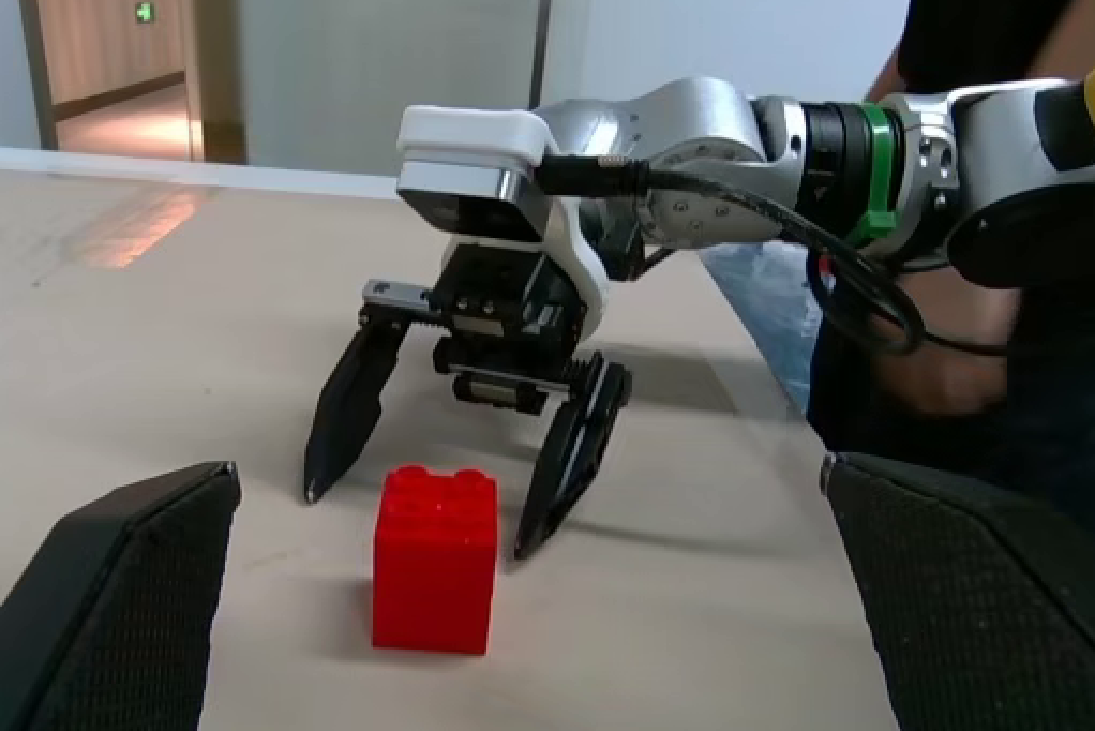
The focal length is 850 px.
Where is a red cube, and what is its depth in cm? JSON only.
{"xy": [438, 519], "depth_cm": 21.2}
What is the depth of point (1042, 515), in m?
0.07
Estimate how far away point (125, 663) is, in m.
0.07
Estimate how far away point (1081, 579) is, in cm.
6.7
